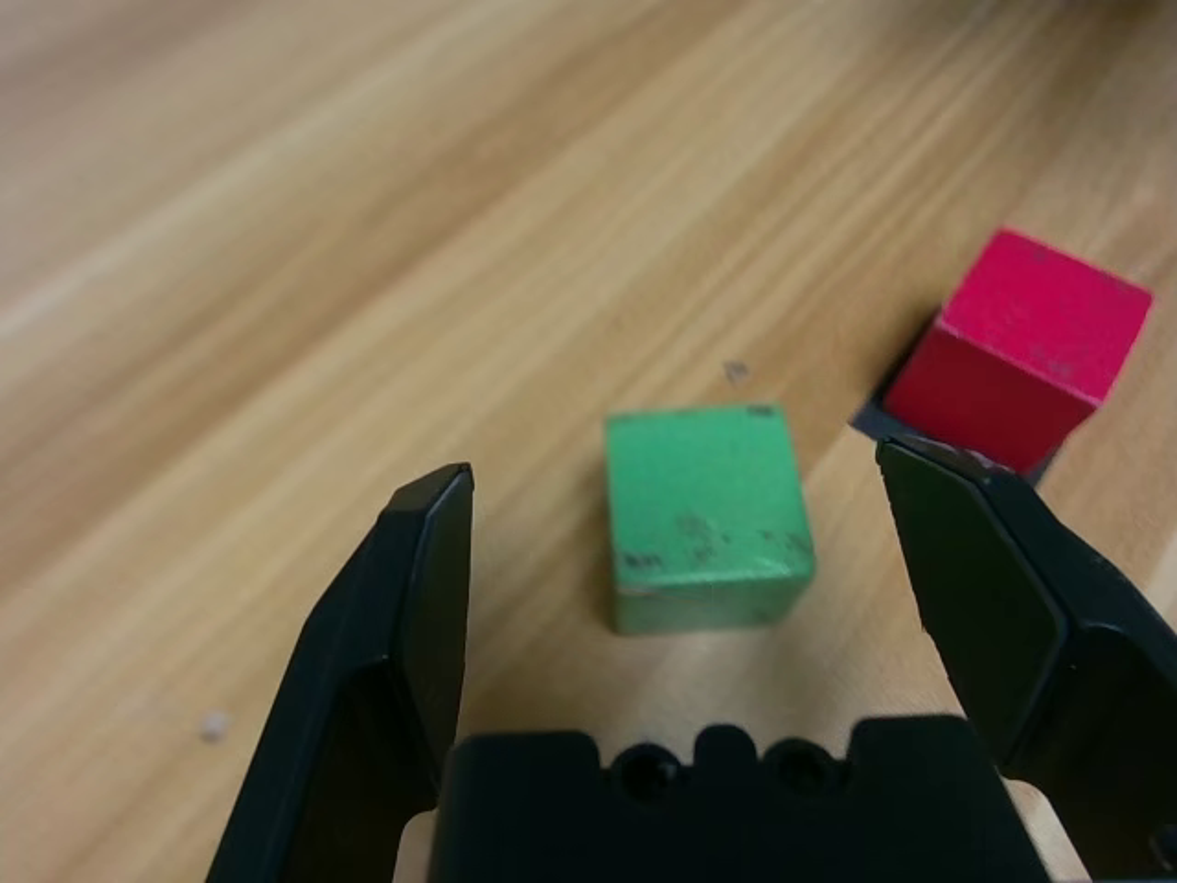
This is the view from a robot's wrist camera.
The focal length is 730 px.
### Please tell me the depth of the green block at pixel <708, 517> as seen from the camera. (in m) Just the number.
0.145

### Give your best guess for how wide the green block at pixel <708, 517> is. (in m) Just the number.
0.039

